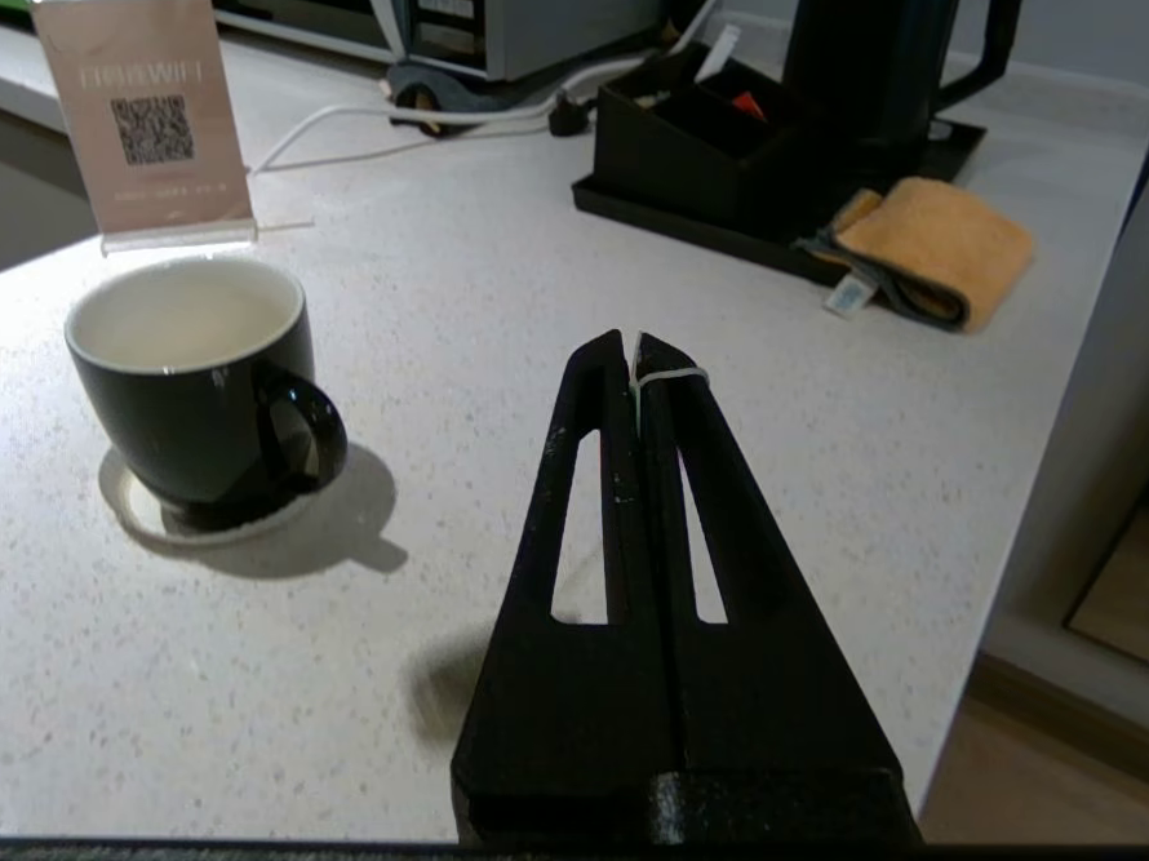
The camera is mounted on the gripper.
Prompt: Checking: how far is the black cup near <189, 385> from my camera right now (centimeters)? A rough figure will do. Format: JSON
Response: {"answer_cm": 31}

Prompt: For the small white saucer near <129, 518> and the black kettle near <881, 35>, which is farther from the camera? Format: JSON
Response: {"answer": "black kettle"}

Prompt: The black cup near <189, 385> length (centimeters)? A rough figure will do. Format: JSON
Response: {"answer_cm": 12}

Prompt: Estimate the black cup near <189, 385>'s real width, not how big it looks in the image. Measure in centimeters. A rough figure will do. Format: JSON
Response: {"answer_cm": 8}

